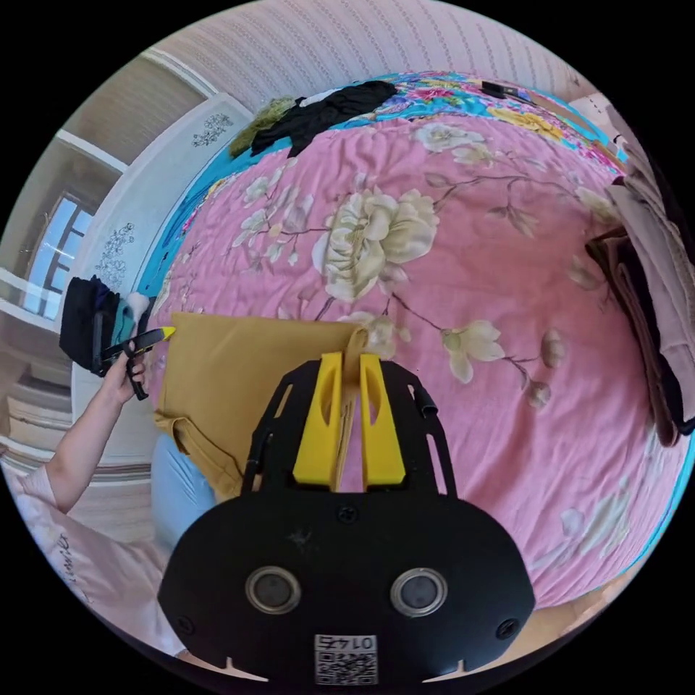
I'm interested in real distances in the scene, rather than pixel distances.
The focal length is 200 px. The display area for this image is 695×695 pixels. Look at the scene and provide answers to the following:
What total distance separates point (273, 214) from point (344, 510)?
0.49 metres

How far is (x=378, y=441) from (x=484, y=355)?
15.5 centimetres

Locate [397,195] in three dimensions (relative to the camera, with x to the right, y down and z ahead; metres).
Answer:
(0.076, -0.241, 0.247)

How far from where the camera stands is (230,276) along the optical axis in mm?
364

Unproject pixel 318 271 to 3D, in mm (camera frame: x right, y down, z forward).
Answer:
(-42, -120, 280)

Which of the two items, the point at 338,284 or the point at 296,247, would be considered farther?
the point at 296,247

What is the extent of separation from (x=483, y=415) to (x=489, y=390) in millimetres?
23

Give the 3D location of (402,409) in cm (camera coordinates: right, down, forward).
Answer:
(2.3, 2.3, 8.0)

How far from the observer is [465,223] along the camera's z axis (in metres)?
0.20

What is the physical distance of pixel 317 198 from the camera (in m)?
0.32

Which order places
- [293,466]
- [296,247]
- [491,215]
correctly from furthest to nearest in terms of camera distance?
[296,247] → [491,215] → [293,466]

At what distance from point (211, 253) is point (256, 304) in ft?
0.97

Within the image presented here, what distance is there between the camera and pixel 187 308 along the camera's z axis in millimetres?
409

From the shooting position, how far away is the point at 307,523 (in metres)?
0.04

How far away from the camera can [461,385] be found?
0.551 ft

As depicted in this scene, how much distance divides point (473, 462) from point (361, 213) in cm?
35.1

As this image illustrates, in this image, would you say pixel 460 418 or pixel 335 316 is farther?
pixel 335 316

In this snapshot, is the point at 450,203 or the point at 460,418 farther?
the point at 450,203

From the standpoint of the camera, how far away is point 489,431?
5.95 inches

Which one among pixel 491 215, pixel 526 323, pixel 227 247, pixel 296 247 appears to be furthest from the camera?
pixel 227 247

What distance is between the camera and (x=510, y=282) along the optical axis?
16.8cm

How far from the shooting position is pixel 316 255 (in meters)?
0.29

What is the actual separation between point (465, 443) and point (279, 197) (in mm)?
549
